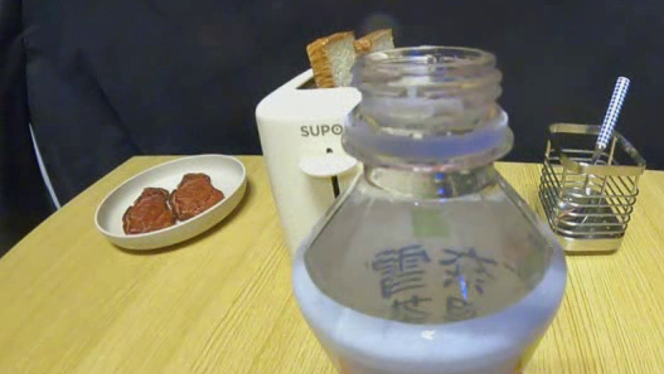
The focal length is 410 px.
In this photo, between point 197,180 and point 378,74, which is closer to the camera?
point 378,74

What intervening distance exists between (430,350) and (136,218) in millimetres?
444

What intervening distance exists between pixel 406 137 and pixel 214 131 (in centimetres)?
63.3

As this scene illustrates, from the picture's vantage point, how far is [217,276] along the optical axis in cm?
36.0

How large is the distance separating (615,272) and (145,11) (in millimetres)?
769

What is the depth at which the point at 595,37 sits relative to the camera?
37.9cm

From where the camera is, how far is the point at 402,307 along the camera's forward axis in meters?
0.07

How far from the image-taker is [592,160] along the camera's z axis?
320 millimetres

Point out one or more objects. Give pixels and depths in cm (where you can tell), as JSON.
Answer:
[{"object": "bottle", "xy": [430, 273], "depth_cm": 7.2}, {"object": "striped straw", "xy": [612, 115], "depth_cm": 31.0}, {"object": "wire basket", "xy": [591, 189]}, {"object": "white toaster", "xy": [304, 165], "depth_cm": 25.7}, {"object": "plate", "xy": [171, 203], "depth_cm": 46.1}, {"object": "wooden table", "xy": [121, 335], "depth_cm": 30.4}]

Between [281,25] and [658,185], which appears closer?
[658,185]

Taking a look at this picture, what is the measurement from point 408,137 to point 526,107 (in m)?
0.46

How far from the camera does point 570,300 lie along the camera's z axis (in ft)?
0.86

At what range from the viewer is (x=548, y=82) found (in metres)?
0.43

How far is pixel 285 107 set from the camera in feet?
0.85

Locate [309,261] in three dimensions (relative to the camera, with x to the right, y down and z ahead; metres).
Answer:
(-0.005, 0.018, 0.090)

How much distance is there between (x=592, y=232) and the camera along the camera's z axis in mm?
297

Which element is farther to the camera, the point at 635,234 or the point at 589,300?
the point at 635,234

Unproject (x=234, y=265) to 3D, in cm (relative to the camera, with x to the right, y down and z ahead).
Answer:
(-9.3, 8.0, 37.2)
